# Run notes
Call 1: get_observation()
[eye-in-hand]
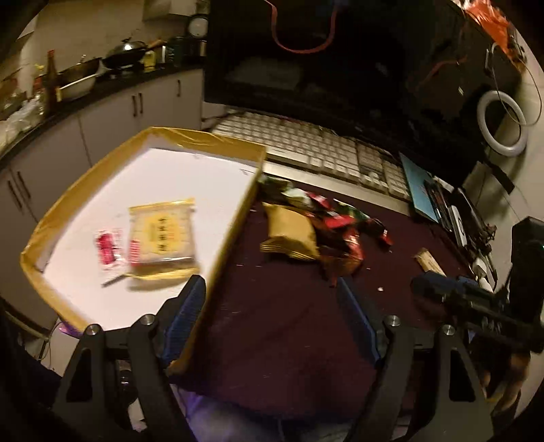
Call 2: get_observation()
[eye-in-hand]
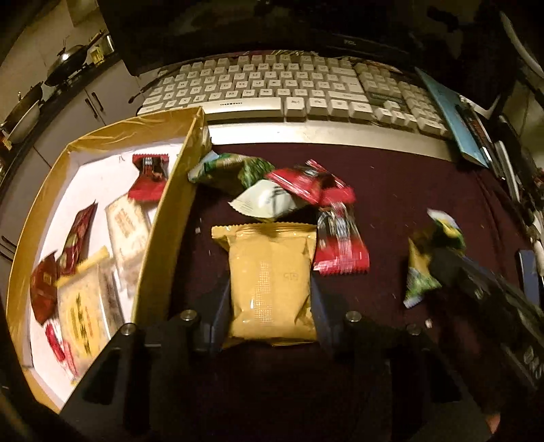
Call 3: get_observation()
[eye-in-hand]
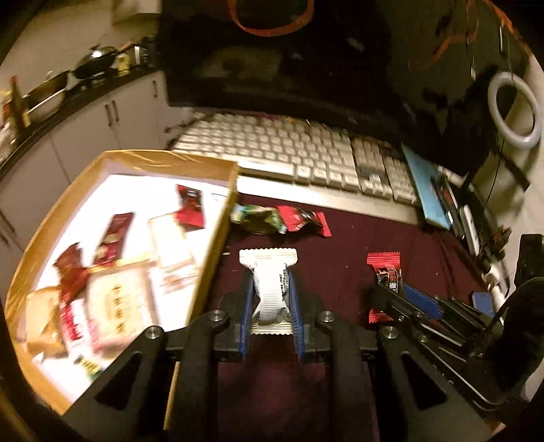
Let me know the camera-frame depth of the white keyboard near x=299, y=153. Looking through the camera, the white keyboard near x=299, y=153 is about 29.5 cm away.
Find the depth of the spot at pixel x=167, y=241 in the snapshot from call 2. The spot at pixel x=167, y=241 in the snapshot from call 2 has a depth from the camera of 11.4 cm.
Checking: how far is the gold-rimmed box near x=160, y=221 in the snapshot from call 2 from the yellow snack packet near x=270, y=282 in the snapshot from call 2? Straight-line distance, the gold-rimmed box near x=160, y=221 in the snapshot from call 2 to the yellow snack packet near x=270, y=282 in the snapshot from call 2: 6.9 cm.
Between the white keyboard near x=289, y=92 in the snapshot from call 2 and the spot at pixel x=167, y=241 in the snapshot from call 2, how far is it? The segment joining the spot at pixel x=167, y=241 in the snapshot from call 2 and the white keyboard near x=289, y=92 in the snapshot from call 2 has a length of 18.7 cm.
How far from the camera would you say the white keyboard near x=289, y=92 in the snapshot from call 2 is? The white keyboard near x=289, y=92 in the snapshot from call 2 sits 19.0 cm from the camera.
